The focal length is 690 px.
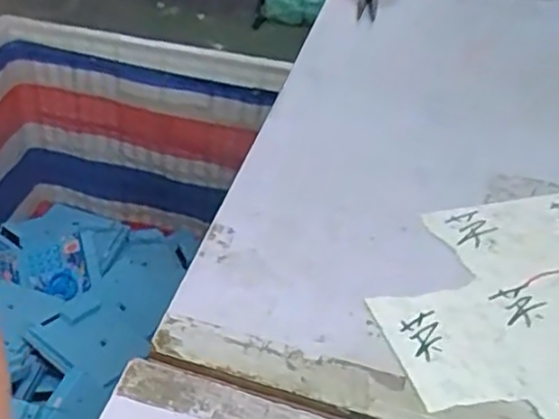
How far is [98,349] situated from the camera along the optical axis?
0.922 metres

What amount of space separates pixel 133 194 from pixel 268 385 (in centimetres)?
105.1

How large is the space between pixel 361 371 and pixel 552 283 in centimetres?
14.2

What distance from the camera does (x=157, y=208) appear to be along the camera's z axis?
136.3cm

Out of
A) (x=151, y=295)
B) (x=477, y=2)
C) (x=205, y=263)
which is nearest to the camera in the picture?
(x=205, y=263)

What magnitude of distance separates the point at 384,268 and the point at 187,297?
122 mm

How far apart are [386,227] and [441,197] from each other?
6.0 centimetres

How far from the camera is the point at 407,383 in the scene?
0.362 metres

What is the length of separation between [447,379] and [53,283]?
32.45 inches

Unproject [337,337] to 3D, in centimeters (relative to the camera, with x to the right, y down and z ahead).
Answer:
(3.1, 7.1, 38.3)

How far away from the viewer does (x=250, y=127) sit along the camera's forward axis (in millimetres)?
1202

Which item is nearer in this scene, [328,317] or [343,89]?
[328,317]

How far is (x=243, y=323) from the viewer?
378mm

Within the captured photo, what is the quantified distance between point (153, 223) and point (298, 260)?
991mm

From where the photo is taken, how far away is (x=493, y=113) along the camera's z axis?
587 millimetres

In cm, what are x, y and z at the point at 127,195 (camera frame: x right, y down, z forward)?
(-30.3, -2.7, 136.2)

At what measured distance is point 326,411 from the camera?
1.147ft

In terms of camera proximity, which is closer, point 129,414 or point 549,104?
point 129,414

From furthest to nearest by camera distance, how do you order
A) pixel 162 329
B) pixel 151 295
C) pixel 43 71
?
pixel 43 71
pixel 151 295
pixel 162 329

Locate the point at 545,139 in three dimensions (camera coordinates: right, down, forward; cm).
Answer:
(18.9, -4.7, 55.2)

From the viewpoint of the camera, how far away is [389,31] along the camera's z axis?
0.701 metres

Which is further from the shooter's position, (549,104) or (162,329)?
(549,104)

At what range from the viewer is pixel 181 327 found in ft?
1.223
